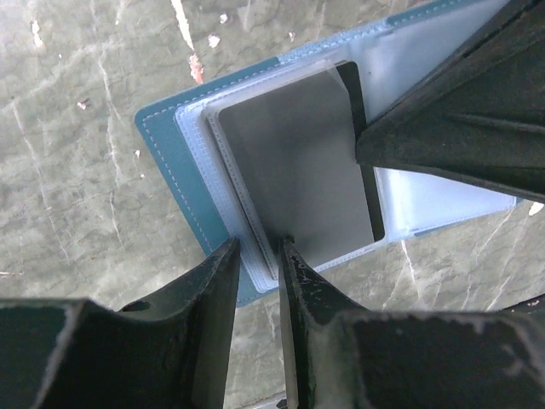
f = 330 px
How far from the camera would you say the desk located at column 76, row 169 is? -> Approximately 13.0 centimetres.
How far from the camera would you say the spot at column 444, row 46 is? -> Approximately 13.4 centimetres.
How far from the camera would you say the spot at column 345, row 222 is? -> Approximately 15.8 centimetres.
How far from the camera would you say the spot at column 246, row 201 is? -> Approximately 14.2 centimetres.
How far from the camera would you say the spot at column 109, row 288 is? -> Approximately 15.2 centimetres.
